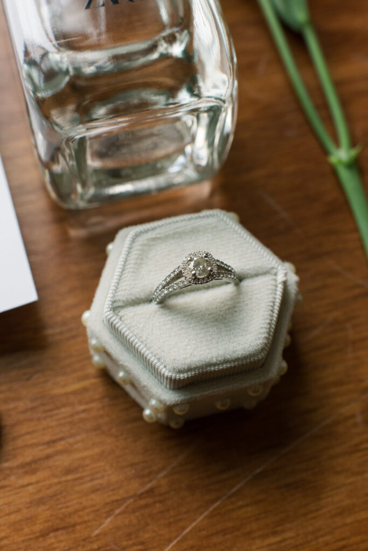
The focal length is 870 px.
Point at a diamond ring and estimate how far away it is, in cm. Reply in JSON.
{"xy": [194, 275], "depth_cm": 20.8}
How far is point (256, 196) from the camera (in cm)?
25.7
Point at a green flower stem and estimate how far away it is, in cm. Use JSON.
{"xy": [327, 85], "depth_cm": 27.3}
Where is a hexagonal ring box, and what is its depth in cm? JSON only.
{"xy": [193, 319], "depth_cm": 21.1}
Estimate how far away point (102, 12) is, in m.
0.226
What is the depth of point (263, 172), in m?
0.261
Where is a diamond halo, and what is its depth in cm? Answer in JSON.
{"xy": [199, 268], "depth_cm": 20.8}
